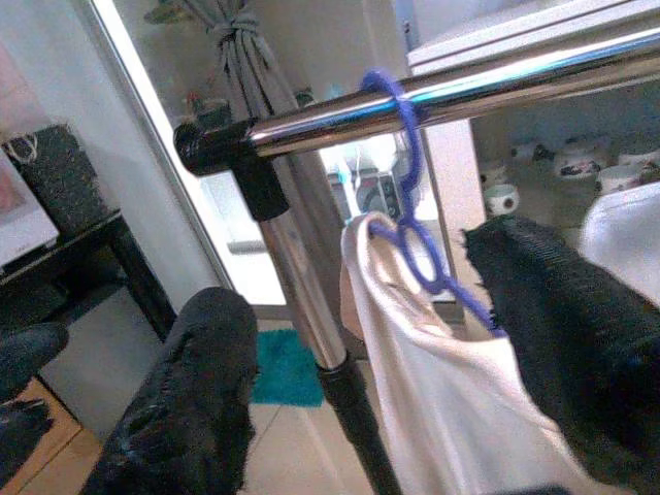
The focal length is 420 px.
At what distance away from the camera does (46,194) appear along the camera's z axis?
1159 millimetres

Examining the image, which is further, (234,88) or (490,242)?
(234,88)

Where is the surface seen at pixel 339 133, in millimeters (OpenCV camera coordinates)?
(5, -58, 224)

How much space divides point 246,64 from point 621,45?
0.901 m

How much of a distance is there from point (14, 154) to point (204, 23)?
1.976 ft

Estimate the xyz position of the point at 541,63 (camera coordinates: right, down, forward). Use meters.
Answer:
(0.087, -0.074, 0.171)

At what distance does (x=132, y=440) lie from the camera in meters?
0.060

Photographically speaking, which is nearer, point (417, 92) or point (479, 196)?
point (417, 92)

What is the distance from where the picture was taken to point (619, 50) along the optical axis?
159 millimetres

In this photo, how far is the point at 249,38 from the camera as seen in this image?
0.937 m

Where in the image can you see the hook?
(414, 155)

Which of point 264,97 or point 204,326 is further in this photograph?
point 264,97

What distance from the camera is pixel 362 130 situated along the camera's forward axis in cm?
21.8

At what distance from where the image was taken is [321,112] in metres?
0.227

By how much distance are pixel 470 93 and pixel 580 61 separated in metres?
0.042

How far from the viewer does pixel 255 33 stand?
942 millimetres

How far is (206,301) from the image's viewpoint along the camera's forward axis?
9.1 cm

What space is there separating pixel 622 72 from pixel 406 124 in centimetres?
8.8
